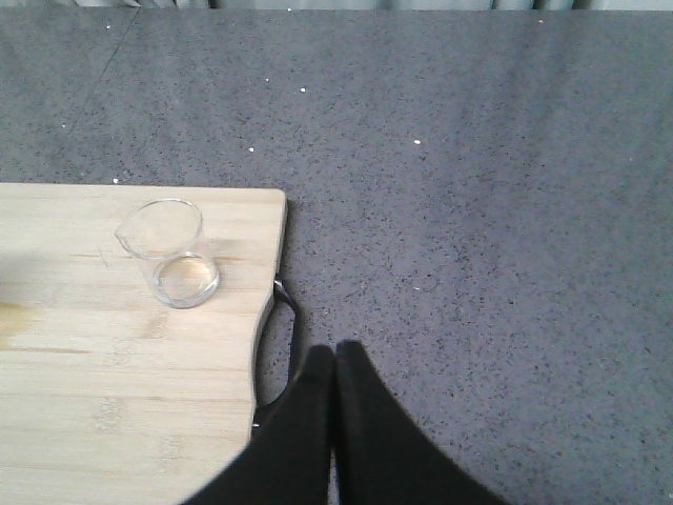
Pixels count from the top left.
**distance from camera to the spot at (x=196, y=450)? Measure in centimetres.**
28.7

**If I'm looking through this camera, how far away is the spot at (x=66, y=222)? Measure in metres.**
0.395

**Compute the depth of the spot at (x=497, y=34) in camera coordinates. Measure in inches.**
23.3

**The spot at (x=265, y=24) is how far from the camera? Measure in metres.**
0.612

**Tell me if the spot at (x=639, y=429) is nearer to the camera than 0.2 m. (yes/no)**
no

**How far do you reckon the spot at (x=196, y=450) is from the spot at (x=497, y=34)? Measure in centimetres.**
53.3

